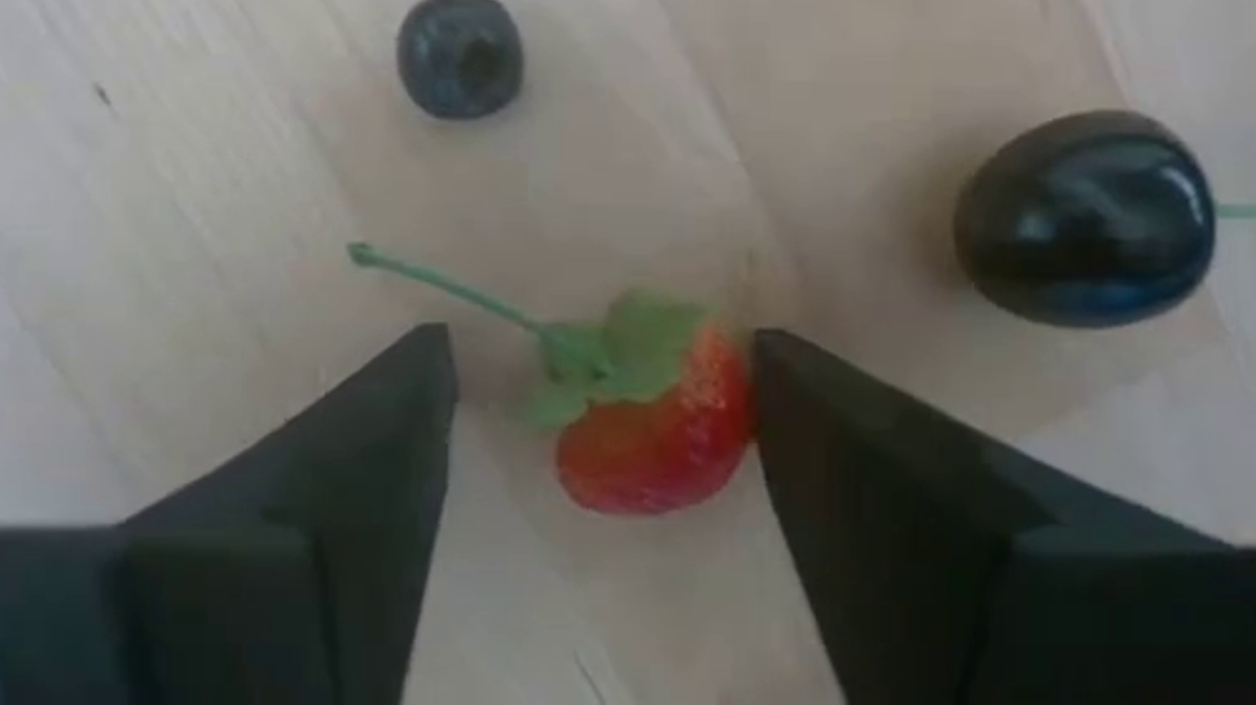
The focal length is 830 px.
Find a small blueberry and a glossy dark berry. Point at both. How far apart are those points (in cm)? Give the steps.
Small blueberry: at (456, 56), depth ≈ 9.7 cm
Glossy dark berry: at (1086, 212), depth ≈ 8.7 cm
Gap across the image ≈ 7.0 cm
Depth gap = 9.7 - 8.7 = 1.0 cm
Total distance = sqrt(gap across the image^2 + depth gap^2) = sqrt(7.0^2 + 1.0^2) = 7.1 cm
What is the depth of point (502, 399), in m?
0.11
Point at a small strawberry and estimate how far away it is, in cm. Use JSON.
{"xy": [653, 424], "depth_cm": 9.6}
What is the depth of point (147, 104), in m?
0.11
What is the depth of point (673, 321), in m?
0.10
